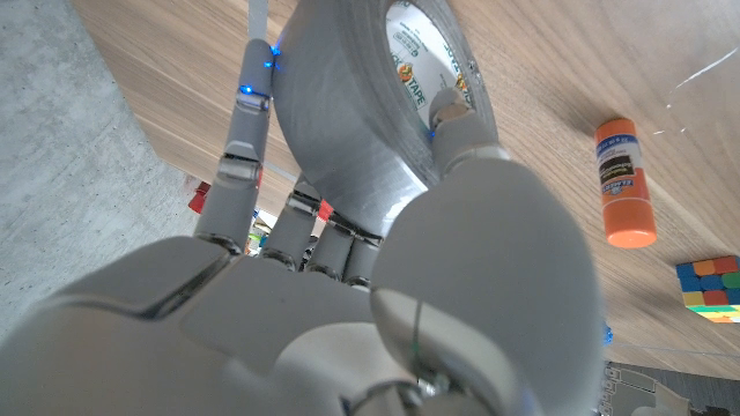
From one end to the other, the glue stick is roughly 10.6 cm.
